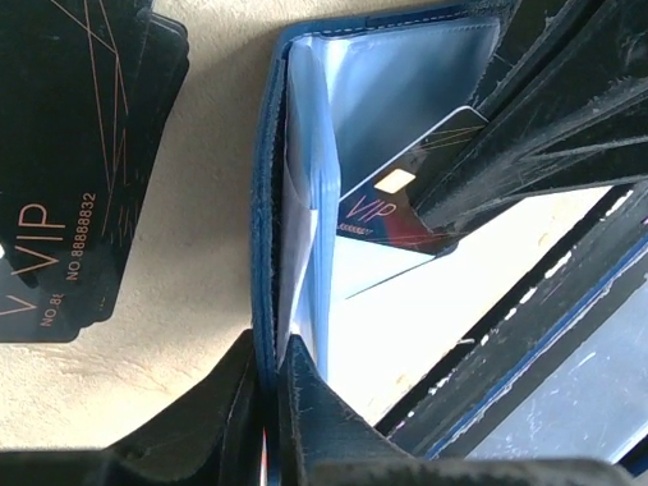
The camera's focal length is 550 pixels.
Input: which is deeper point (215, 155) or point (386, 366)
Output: point (386, 366)
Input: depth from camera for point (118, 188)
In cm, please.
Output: around 13.1cm
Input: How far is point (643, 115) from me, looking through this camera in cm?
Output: around 13.7cm
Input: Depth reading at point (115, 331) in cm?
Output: around 16.7cm
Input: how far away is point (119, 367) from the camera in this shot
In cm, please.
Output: around 17.6cm
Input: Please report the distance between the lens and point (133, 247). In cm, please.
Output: around 15.3cm
